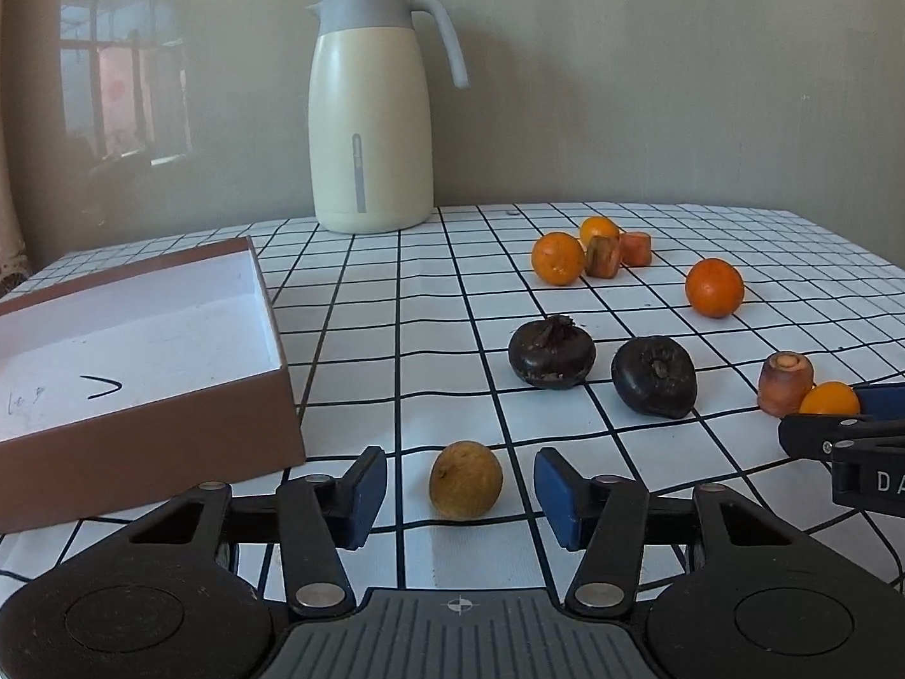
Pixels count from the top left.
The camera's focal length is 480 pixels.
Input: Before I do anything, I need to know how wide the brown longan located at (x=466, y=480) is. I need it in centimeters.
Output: 3cm
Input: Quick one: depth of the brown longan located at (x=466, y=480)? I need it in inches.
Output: 6in
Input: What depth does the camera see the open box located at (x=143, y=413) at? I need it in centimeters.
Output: 15cm
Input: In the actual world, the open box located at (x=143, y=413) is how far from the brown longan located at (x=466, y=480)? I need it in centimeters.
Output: 12cm
